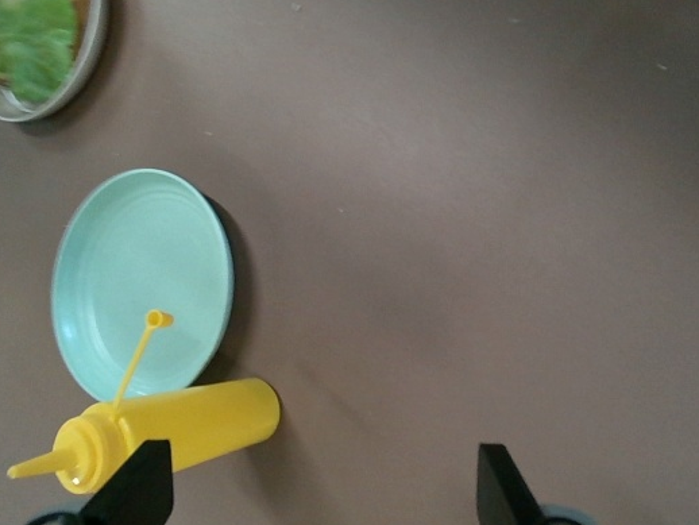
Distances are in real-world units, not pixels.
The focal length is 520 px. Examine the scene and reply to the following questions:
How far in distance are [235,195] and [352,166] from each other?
0.106 metres

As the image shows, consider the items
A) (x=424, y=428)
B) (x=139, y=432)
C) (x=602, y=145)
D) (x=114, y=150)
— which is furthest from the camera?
(x=114, y=150)

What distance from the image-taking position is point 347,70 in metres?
0.391

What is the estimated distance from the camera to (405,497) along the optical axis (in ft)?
1.104

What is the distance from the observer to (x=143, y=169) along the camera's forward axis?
0.436 m

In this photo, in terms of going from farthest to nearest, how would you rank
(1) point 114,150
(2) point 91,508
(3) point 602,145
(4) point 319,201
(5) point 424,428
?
(1) point 114,150, (4) point 319,201, (5) point 424,428, (3) point 602,145, (2) point 91,508

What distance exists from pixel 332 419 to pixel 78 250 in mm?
285

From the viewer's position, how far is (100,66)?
1.698 ft

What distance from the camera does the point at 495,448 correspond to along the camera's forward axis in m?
0.140

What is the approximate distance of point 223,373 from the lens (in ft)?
1.349

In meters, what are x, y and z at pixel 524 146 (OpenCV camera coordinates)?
(0.111, -0.074, 0.328)

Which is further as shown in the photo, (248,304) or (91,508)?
(248,304)

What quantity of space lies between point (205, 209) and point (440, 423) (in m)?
0.232

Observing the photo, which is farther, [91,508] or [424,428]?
[424,428]

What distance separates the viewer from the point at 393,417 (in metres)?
0.346

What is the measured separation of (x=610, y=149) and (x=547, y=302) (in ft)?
0.324

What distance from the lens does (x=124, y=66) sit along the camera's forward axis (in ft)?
1.646

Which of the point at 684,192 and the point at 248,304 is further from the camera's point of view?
the point at 248,304

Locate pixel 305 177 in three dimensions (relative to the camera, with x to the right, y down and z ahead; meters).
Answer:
(-0.033, -0.064, 0.397)

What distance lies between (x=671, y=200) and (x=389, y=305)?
0.181 metres

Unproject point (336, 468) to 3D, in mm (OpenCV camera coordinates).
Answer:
(-9, 143, 360)

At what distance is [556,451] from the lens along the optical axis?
0.984 feet

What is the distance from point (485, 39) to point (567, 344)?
20.6cm
